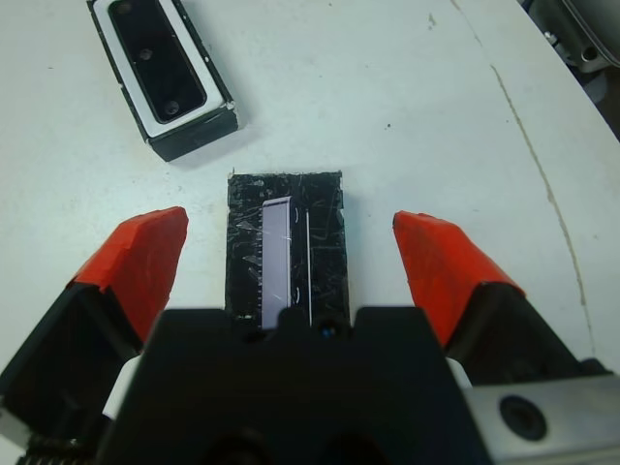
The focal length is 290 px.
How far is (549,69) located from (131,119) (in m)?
0.246

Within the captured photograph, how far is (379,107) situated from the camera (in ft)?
0.540

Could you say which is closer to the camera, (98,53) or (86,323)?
(86,323)

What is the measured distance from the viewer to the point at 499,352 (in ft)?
0.222

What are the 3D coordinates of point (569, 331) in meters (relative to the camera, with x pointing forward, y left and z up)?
(0.139, -0.135, -0.043)

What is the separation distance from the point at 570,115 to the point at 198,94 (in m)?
0.205

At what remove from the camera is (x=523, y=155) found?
15.6cm

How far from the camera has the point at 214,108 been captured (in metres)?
0.145

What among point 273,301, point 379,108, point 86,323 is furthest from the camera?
point 379,108

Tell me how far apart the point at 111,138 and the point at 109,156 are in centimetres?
1.1

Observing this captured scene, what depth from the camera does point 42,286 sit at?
15.3cm

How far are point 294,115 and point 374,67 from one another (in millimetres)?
55

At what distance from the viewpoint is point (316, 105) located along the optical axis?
166 mm

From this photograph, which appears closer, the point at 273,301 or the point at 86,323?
the point at 86,323

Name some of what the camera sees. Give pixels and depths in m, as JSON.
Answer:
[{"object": "box", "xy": [189, 135], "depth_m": 0.151}, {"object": "lid", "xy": [286, 252], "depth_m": 0.127}]

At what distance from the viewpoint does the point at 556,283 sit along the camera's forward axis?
14.3 centimetres

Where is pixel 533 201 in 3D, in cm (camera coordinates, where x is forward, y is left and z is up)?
(15.1, -12.6, 2.2)

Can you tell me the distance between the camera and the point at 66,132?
17.0cm
